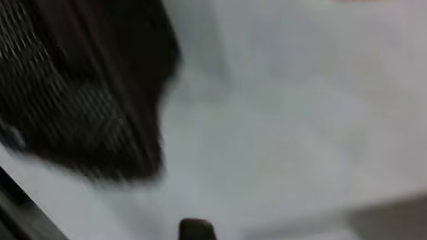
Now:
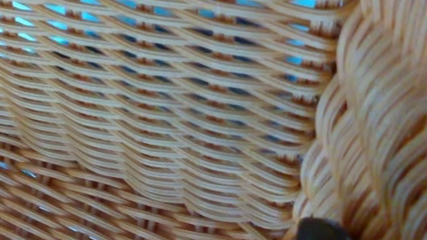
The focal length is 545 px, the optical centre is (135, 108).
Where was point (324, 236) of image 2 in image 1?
on the gripper
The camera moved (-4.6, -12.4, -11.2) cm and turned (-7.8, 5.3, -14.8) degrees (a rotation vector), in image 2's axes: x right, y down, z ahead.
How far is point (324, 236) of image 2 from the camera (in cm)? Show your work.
Same point in image 1: it moves with the camera, so can't triangulate
Depth ~ 11.0 cm
